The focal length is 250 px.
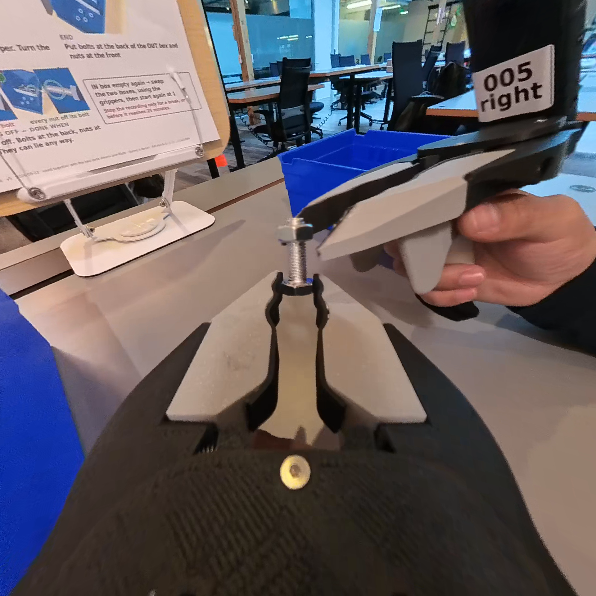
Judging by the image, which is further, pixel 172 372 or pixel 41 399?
pixel 41 399

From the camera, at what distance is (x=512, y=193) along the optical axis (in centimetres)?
12.9

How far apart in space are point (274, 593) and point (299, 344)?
0.690 feet

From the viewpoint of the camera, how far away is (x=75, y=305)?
312 mm

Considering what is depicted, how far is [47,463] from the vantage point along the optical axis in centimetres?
13.0

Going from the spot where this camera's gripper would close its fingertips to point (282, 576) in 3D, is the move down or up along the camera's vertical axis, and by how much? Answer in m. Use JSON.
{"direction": "down", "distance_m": 0.057}

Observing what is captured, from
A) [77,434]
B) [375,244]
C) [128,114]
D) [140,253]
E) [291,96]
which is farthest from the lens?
[291,96]

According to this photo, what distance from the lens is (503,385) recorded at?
20.3cm

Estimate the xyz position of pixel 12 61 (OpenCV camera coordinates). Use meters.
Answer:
(-0.267, -0.220, 0.234)

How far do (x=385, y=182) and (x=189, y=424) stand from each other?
0.495 ft

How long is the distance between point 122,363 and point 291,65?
313.9 cm

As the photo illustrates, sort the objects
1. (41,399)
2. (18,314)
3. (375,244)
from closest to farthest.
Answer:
1. (375,244)
2. (41,399)
3. (18,314)

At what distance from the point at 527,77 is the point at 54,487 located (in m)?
0.33

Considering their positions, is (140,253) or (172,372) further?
(140,253)

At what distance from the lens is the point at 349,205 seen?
0.465 feet

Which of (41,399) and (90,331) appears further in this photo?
(90,331)

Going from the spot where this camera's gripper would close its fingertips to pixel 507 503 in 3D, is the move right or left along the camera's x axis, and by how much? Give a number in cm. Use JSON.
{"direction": "right", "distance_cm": 4.1}

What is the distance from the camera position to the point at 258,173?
0.65 m

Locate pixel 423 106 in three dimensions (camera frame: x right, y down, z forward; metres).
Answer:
(0.913, -1.389, 1.817)

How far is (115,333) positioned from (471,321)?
14.77 inches

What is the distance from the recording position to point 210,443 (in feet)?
0.20

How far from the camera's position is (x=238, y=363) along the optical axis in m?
0.08

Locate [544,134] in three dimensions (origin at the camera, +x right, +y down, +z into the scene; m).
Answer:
(0.119, -0.079, 0.121)

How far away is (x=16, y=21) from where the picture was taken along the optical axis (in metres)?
0.23

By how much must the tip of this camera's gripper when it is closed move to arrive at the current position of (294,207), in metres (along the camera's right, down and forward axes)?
(-0.006, -0.140, 0.275)

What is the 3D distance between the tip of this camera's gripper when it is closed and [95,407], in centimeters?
21.2

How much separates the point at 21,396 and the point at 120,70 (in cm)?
34.9
